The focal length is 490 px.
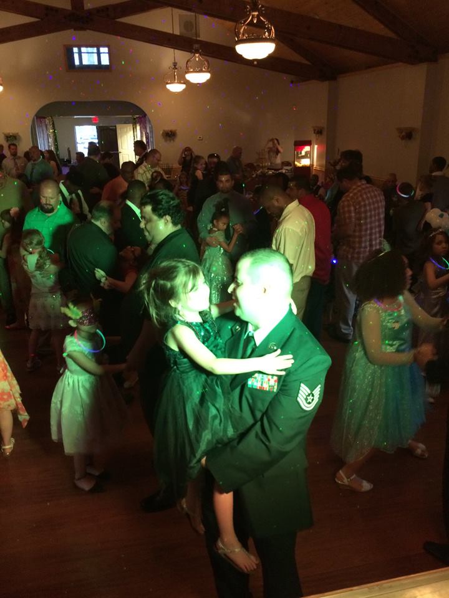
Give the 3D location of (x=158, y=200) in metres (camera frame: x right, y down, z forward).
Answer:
(-0.32, -0.48, 2.37)

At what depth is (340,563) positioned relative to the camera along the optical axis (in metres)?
2.14

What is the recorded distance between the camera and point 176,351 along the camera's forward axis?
1.57 metres

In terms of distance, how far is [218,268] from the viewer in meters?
4.30

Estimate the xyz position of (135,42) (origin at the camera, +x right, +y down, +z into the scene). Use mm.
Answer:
(-2203, -6377, 12047)

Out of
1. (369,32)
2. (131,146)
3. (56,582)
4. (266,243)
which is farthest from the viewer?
(131,146)

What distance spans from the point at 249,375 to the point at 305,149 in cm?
1194

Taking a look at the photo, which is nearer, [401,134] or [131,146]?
[401,134]

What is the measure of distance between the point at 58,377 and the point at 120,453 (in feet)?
4.04

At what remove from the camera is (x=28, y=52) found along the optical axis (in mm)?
11688

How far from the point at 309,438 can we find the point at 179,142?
11359 millimetres

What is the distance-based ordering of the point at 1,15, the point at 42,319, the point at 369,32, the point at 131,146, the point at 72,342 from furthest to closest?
the point at 131,146, the point at 1,15, the point at 369,32, the point at 42,319, the point at 72,342

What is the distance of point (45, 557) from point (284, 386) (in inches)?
62.1

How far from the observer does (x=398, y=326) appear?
92.0 inches

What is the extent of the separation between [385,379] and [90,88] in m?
12.1

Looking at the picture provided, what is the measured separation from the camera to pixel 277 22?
7.46 metres

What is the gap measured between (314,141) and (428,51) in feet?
16.8

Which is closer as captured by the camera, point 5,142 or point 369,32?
point 369,32

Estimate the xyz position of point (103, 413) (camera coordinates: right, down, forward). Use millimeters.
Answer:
(-637, 604, 2564)

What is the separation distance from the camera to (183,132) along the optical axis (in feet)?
42.6

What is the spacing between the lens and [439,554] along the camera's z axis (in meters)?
2.14

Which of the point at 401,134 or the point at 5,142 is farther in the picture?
the point at 5,142

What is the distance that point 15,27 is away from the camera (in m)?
10.2
